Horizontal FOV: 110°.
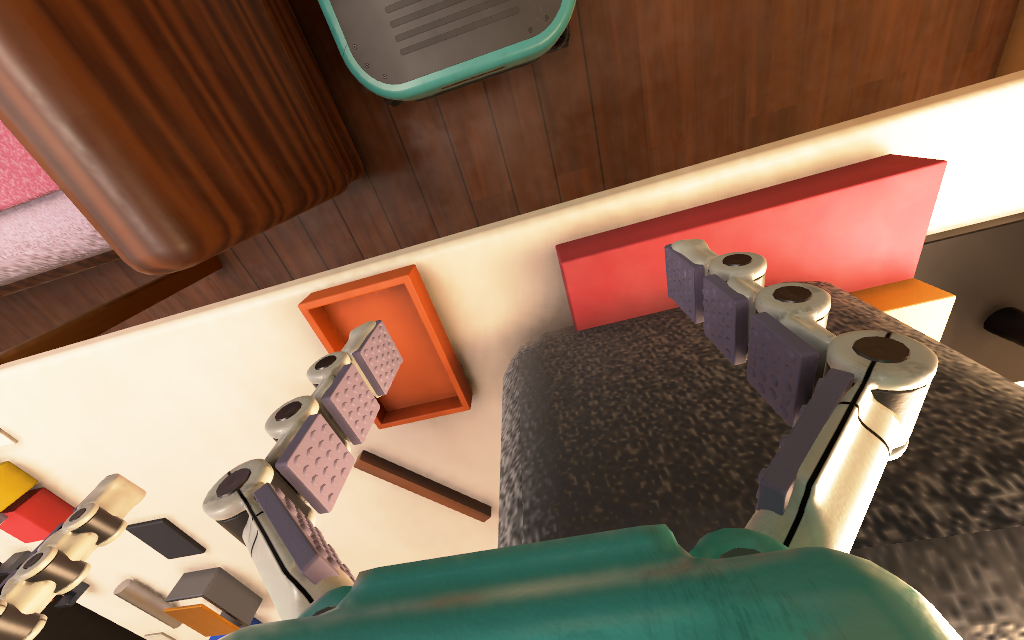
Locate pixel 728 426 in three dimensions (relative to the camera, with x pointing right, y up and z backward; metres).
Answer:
(0.129, -0.063, -0.214)

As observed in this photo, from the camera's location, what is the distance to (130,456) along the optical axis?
0.510m

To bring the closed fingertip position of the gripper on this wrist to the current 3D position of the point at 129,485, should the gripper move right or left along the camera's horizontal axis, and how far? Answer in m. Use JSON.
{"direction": "left", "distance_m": 0.253}

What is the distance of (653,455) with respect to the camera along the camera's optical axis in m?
0.212

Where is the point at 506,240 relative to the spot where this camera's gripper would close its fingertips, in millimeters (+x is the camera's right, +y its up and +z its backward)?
(-10, 73, -204)

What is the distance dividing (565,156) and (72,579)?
108.5 cm

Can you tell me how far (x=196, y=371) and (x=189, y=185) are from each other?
0.223m

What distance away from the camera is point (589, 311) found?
0.337 meters

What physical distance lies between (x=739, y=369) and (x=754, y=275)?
0.174 m

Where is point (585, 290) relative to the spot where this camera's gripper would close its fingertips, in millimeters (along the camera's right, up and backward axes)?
(62, 21, -176)

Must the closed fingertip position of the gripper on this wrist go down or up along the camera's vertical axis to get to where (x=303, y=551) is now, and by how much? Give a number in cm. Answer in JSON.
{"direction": "down", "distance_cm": 4.9}

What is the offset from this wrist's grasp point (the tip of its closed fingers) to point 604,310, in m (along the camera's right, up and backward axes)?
(0.082, 0.004, -0.187)

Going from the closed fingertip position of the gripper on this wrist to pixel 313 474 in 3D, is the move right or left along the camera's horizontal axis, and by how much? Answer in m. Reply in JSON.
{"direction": "left", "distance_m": 0.058}

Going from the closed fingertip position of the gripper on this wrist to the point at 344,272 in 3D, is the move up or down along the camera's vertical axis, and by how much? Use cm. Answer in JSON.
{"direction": "up", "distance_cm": 4.4}

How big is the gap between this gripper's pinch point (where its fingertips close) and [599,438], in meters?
0.128

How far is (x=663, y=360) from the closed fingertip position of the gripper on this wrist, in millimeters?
173

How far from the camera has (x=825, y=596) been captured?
0.104 ft

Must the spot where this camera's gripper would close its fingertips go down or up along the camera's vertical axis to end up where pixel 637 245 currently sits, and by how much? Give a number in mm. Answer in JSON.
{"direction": "up", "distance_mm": 58}

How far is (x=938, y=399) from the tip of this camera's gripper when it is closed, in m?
0.234

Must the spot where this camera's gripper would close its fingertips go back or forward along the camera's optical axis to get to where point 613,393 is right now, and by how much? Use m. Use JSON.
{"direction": "forward", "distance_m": 0.113}
